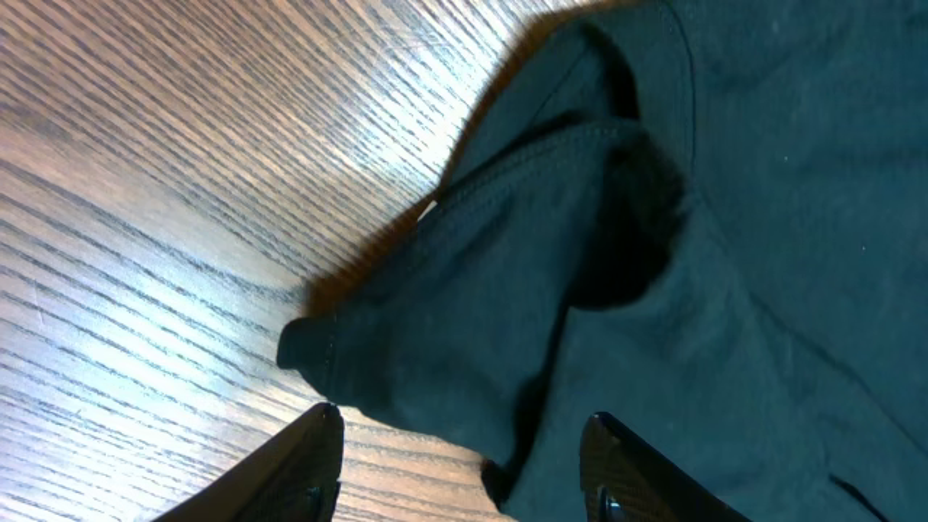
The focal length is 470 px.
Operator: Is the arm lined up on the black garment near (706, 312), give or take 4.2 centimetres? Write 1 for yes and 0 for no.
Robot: 0
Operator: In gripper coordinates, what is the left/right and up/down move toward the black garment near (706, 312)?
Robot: right 9.0 centimetres, down 2.1 centimetres
